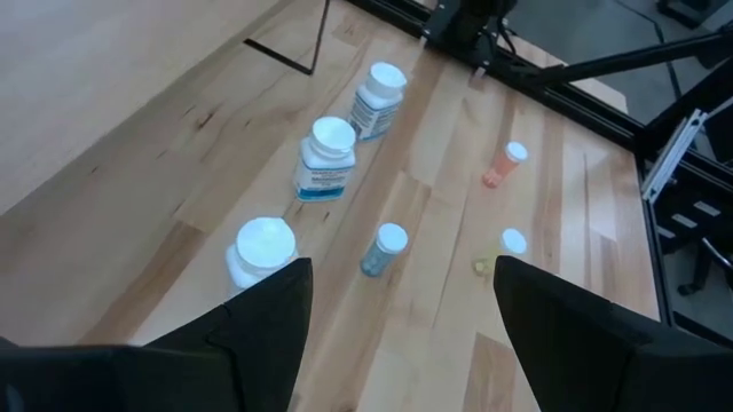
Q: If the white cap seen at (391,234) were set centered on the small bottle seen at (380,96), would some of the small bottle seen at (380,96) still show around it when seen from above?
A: yes
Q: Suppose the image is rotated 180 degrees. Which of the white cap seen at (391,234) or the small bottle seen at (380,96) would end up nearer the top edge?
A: the white cap
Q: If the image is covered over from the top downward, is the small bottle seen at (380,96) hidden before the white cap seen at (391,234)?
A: yes
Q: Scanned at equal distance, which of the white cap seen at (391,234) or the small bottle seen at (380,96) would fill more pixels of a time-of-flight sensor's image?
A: the small bottle
